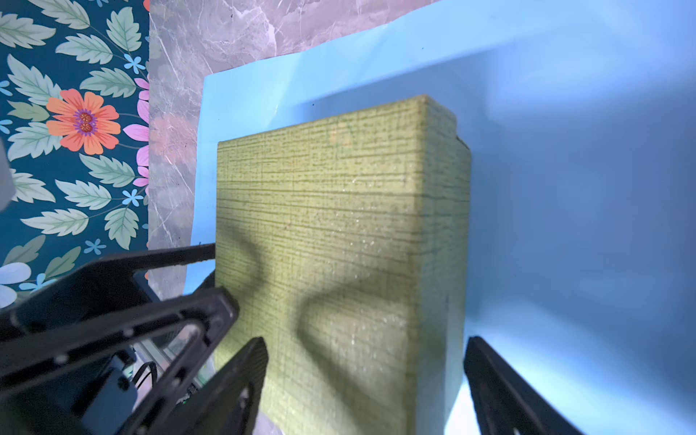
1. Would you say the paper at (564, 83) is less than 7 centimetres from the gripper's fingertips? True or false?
false
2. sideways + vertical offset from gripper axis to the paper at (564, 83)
right: 9.3 centimetres / up: 8.6 centimetres
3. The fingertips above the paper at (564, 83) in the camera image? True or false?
false
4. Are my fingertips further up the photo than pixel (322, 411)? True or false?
true
